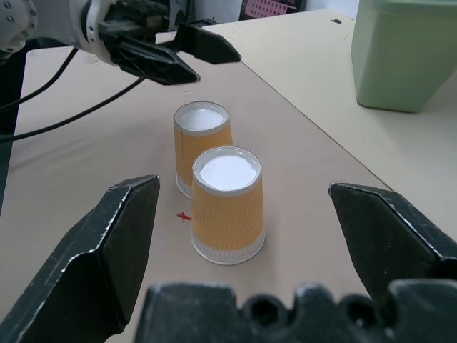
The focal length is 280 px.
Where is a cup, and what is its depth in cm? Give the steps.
Position in the image: (227, 232)
Edges: (228, 146), (228, 264)
Span in the image = 264 - 146 = 118 px
True span ~ 10.0 cm
Depth = focal length * true span / span in the image = 280 * 10.0 / 118 = 23.7 cm
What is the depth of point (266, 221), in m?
0.28
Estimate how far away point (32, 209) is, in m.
0.28
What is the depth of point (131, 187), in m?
0.08
